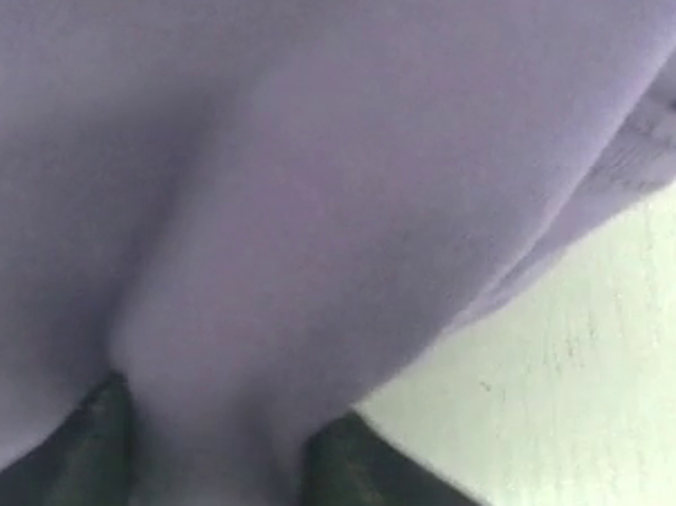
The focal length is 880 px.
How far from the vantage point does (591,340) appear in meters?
0.157

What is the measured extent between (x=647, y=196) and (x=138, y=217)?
0.284ft

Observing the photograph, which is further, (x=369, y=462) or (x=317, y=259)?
(x=317, y=259)

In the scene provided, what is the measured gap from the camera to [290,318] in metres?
0.148

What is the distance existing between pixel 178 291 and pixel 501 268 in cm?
5.5

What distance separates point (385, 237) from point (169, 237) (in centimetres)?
3.9

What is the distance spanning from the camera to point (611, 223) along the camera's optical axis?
0.157 metres

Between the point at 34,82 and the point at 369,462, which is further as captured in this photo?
the point at 34,82

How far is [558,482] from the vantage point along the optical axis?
0.164 meters

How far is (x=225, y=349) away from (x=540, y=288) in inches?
2.17

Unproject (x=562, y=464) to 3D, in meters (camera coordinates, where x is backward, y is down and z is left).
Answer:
(-0.163, 0.038, -0.040)

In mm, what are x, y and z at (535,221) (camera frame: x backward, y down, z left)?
(-145, -5, -31)

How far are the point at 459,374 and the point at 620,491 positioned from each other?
36 mm

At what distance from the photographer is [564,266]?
0.157m

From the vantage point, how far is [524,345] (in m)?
0.158

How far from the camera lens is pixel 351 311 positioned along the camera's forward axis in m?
0.148

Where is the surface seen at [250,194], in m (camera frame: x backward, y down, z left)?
(-0.149, -0.010, 0.015)

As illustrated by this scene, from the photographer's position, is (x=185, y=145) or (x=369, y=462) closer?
(x=369, y=462)

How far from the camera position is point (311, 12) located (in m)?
0.147

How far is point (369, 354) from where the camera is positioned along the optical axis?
0.151 m
